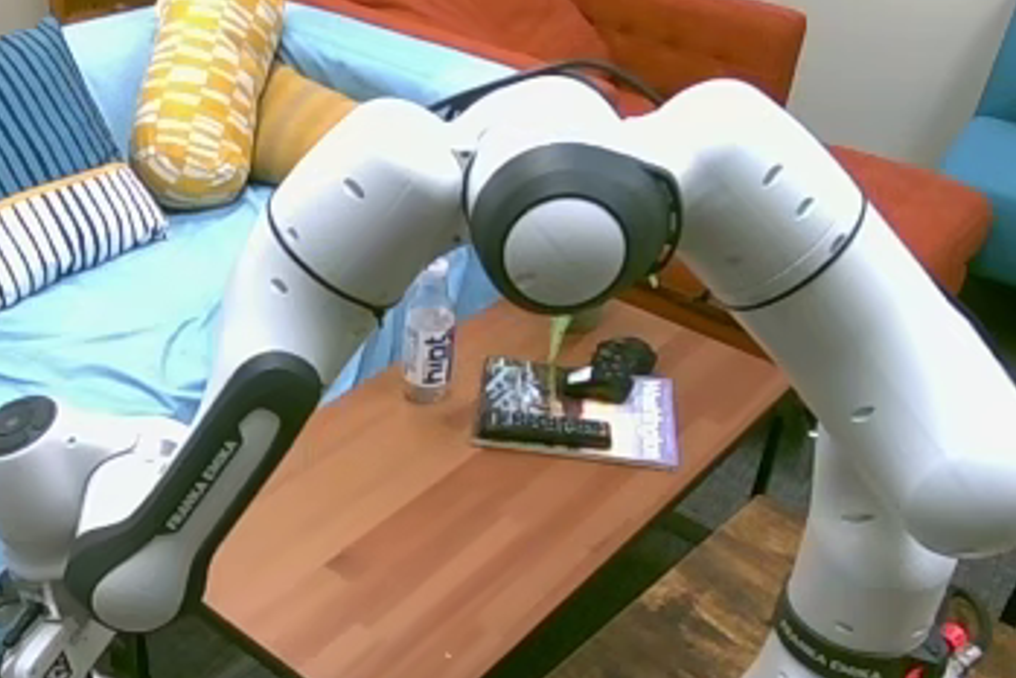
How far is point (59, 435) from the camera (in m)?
0.857
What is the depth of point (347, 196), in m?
0.738
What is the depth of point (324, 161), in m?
0.749
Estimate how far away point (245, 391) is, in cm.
76.1
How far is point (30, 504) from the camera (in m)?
0.863
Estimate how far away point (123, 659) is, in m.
1.058
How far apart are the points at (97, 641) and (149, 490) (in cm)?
22.4
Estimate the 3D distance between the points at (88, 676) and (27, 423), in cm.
26.8
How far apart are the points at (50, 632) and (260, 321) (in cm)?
34.5
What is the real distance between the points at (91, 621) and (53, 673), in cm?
5.8
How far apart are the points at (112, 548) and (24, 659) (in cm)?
17.8
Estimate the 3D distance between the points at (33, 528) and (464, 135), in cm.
43.1
